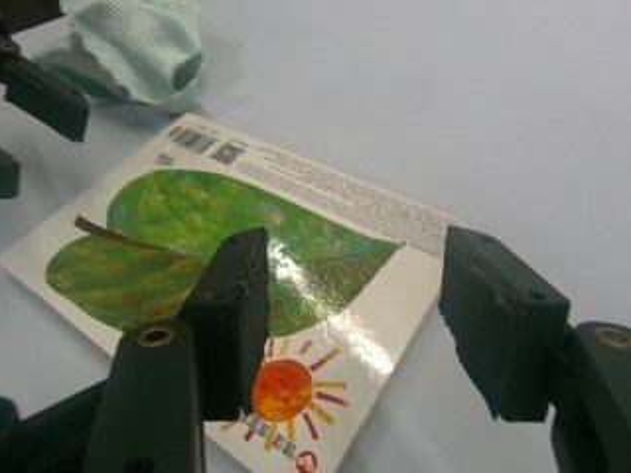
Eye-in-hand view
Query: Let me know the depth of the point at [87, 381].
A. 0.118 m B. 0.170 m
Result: B.
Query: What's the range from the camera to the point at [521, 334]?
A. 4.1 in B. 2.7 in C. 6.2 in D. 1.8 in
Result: B.
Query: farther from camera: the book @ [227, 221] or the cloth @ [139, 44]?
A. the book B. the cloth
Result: B.
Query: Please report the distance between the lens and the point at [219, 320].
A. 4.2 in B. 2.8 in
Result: B.
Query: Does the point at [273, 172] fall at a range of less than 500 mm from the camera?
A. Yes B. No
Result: A.
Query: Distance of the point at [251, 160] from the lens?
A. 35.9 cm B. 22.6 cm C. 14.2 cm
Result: B.
